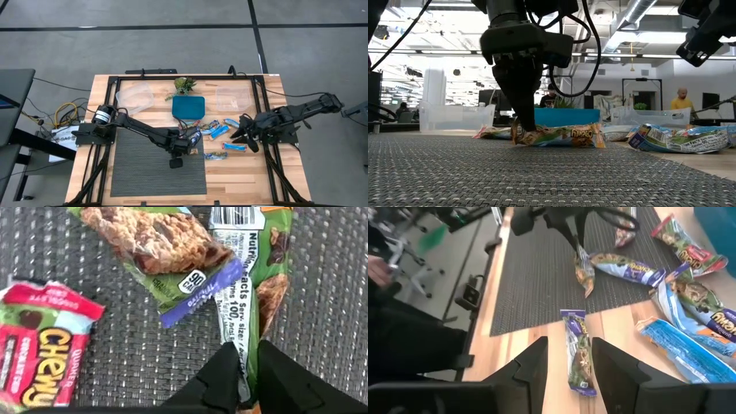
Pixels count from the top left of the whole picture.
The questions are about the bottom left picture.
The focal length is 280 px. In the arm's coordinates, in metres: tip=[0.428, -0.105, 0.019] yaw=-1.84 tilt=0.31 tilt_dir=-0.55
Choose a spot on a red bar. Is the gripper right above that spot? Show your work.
Red bar: pixel (20, 356)
Going straight down, the gripper lands at: (240, 344)
Offset right in the picture ≈ -0.088 m
Offset up in the picture ≈ 0.000 m
Picture right, in the arm's axes = (cos(yaw), sin(yaw)) = (cos(-1.84), sin(-1.84)) = (-0.266, -0.964)
Picture up, in the arm's axes = (-sin(yaw), cos(yaw)) = (0.964, -0.266)
Move = offset right × picture right + offset up × picture up = -0.088 × (-0.266, -0.964) + 0.000 × (0.964, -0.266) = (0.023, 0.085) m
New position = tip + move = (0.428, -0.105) + (0.023, 0.085) = (0.451, -0.020) m
Distance to move = √(0.023² + 0.085²) = 0.088 m
Lined up (within 0.02 m)? 0.088 ≥ 0.02, so no
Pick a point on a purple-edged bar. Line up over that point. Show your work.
Purple-edged bar: pixel (140, 231)
Going straight down, the gripper lands at: (240, 344)
Offset right in the picture ≈ -0.041 m
Offset up in the picture ≈ 0.047 m
Picture right, in the arm's axes = (cos(yaw), sin(yaw)) = (cos(-1.84), sin(-1.84)) = (-0.266, -0.964)
Picture up, in the arm's axes = (-sin(yaw), cos(yaw)) = (0.964, -0.266)
Move = offset right × picture right + offset up × picture up = -0.041 × (-0.266, -0.964) + 0.047 × (0.964, -0.266) = (0.056, 0.027) m
New position = tip + move = (0.428, -0.105) + (0.056, 0.027) = (0.484, -0.078) m
Distance to move = √(0.056² + 0.027²) = 0.062 m
Lined up to begin with (within 0.02 m)? 0.062 ≥ 0.02, so no
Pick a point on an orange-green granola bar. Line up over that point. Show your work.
Orange-green granola bar: pixel (253, 251)
Going straight down, the gripper lands at: (240, 344)
Offset right in the picture ≈ 0.001 m
Offset up in the picture ≈ 0.040 m
Picture right, in the arm's axes = (cos(yaw), sin(yaw)) = (cos(-1.84), sin(-1.84)) = (-0.266, -0.964)
Picture up, in the arm's axes = (-sin(yaw), cos(yaw)) = (0.964, -0.266)
Move = offset right × picture right + offset up × picture up = 0.001 × (-0.266, -0.964) + 0.040 × (0.964, -0.266) = (0.038, -0.012) m
New position = tip + move = (0.428, -0.105) + (0.038, -0.012) = (0.466, -0.117) m
Distance to move = √(0.038² + (-0.012)²) = 0.040 m
Lined up to begin with (within 0.02 m)? 0.040 ≥ 0.02, so no
